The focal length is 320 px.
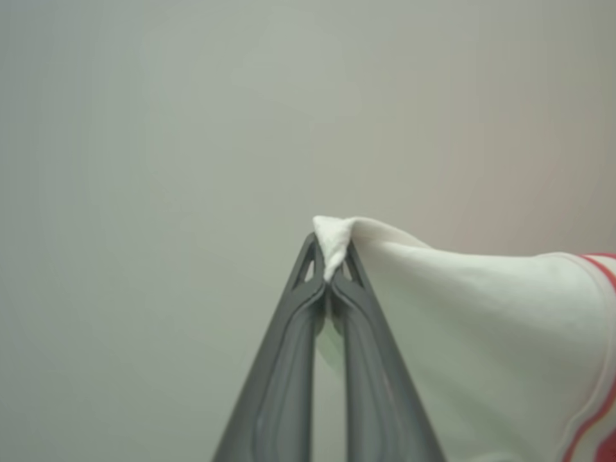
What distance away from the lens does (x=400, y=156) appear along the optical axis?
27.2cm

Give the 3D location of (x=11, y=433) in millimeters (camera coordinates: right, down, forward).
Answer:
(-294, 201, 301)

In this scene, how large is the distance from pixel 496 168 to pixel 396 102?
0.11 meters

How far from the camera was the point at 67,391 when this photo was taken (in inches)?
11.62

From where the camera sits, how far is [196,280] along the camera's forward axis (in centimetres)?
28.4

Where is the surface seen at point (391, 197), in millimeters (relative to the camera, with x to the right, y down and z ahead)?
(74, -30, 274)

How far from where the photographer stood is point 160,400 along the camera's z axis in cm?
29.2

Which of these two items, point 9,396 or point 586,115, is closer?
point 586,115

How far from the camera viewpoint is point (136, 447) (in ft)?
0.97

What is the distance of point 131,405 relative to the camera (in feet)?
0.96

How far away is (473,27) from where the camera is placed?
12.61 inches

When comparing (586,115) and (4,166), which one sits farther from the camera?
(4,166)

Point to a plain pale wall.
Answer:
[128, 128]

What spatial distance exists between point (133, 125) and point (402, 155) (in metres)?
0.24

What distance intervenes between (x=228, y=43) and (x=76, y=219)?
0.23 meters

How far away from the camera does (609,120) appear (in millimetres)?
263

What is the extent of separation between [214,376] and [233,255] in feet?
0.37

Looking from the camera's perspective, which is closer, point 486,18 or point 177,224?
point 177,224
